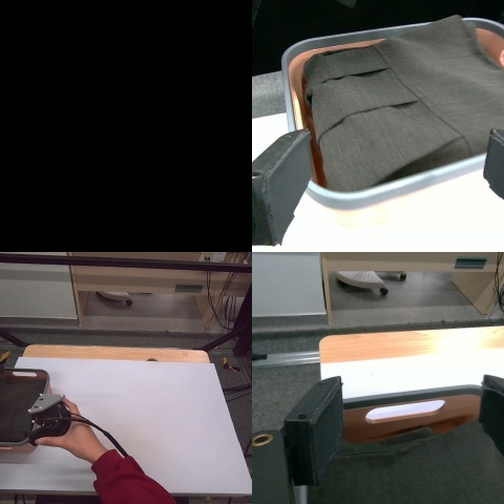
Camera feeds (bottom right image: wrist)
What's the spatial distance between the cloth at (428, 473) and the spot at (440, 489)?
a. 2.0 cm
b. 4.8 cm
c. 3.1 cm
a
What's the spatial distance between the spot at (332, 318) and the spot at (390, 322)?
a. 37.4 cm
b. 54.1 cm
a
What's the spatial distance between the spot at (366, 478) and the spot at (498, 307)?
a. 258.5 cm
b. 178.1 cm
b
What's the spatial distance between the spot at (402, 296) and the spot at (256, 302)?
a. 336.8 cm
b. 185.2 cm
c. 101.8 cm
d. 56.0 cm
c
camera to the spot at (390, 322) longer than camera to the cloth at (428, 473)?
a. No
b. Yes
b
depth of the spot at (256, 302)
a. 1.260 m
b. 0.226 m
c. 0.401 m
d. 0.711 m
a
